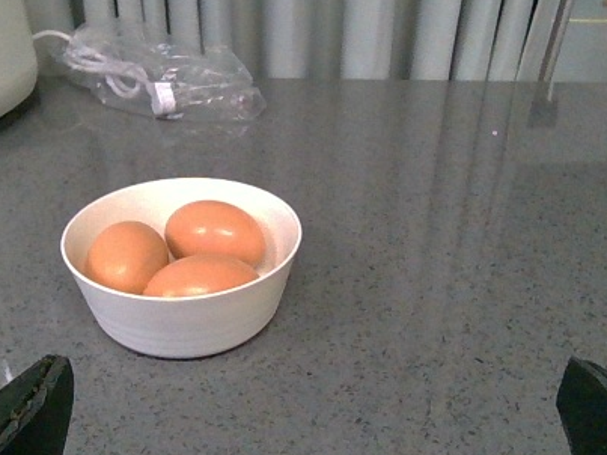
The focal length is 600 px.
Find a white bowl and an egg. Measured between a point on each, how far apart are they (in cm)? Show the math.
White bowl: pixel (187, 327), depth ≈ 26.3 cm
Egg: pixel (198, 274), depth ≈ 27.1 cm
Gap across the image ≈ 2.3 cm
Depth gap = 27.1 − 26.3 = 0.8 cm
Total distance = √(gap across the image² + depth gap²) = √(2.3² + 0.8²) = 2.4 cm
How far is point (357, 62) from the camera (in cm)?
71.0
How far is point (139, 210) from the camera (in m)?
0.340
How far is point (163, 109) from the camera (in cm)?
57.3
